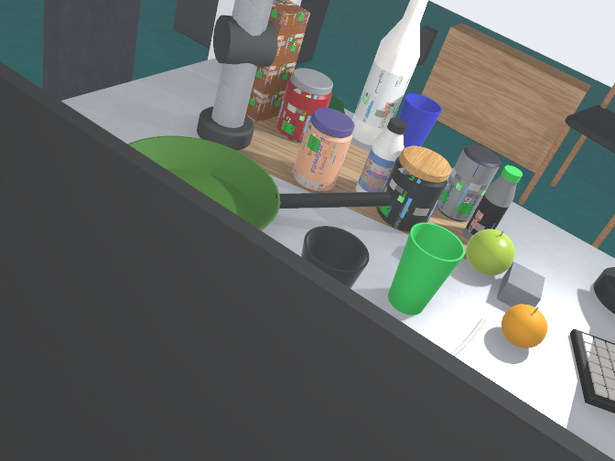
Measured from the camera, the closer of the cup near column 424, row 267 and point column 308, row 112 is the cup near column 424, row 267.
Measured from the camera, the closer of point column 345, row 323 and the jar near column 323, row 149 is point column 345, row 323.
Measured from the camera, the closer of point column 390, row 293 and point column 13, row 63 is point column 390, row 293.
Measured from the camera, the closer of point column 234, row 208 and point column 411, row 112 is point column 234, row 208.
Measured from the camera, the closer of point column 3, row 108 and the can near column 469, row 182 is point column 3, row 108.
